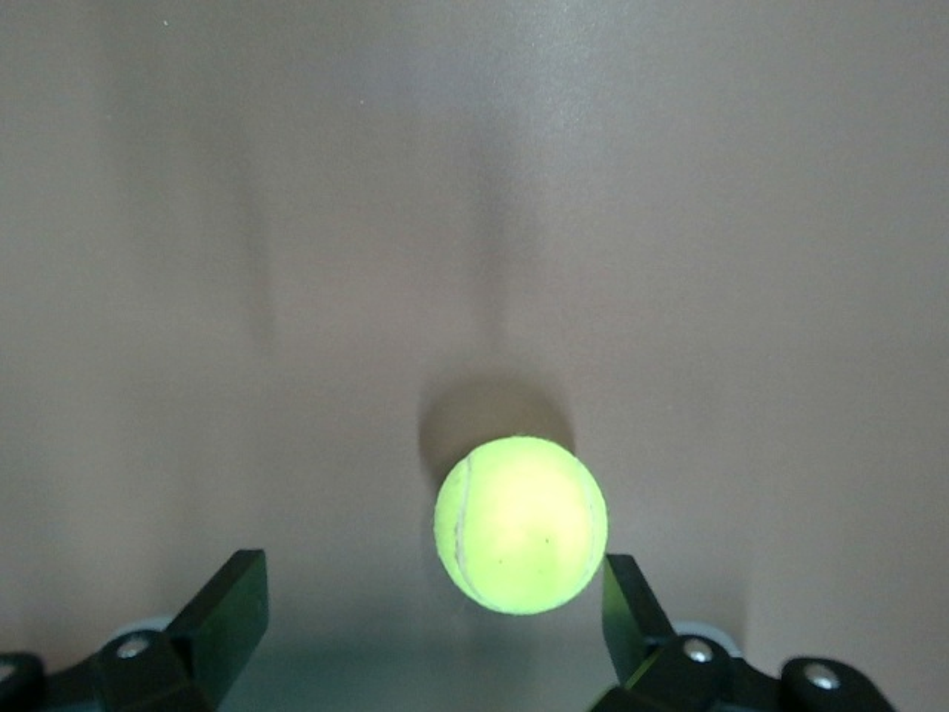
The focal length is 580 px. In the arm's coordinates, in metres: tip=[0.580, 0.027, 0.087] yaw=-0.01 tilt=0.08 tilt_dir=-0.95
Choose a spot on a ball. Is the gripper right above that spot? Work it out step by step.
Ball: pixel (521, 524)
Where the gripper would land: (441, 507)
Error right in the image: about 0.027 m
Error up in the image: about 0.000 m
Image right, in the arm's axes = (cos(yaw), sin(yaw)) = (cos(-0.01), sin(-0.01)) = (1.000, -0.010)
Image up, in the arm's axes = (-sin(yaw), cos(yaw)) = (0.010, 1.000)
Move = error right * image right + error up * image up = 0.027 * (1.000, -0.010) + 0.000 * (0.010, 1.000) = (0.027, 0.000) m
Target = tip + move = (0.580, 0.027) + (0.027, 0.000) = (0.607, 0.027) m
Distance to move = sqrt(0.027^2 + 0.000^2) = 0.027 m
Lined up (within 0.02 m)? 0.027 >= 0.02, so no
